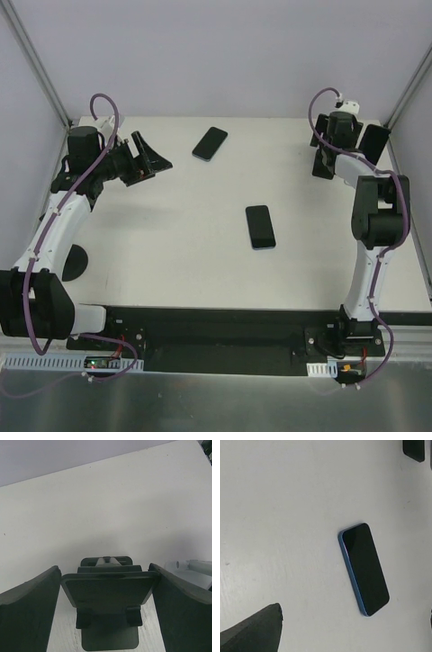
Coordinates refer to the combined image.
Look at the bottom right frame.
More than 190 millimetres between the camera and the spot at pixel (291, 489)? (yes/no) -> yes
closer one? the spot at pixel (420, 585) / the spot at pixel (350, 614) -> the spot at pixel (350, 614)
Can you tell me which is farther away, the spot at pixel (328, 510) or the spot at pixel (264, 463)? -> the spot at pixel (328, 510)
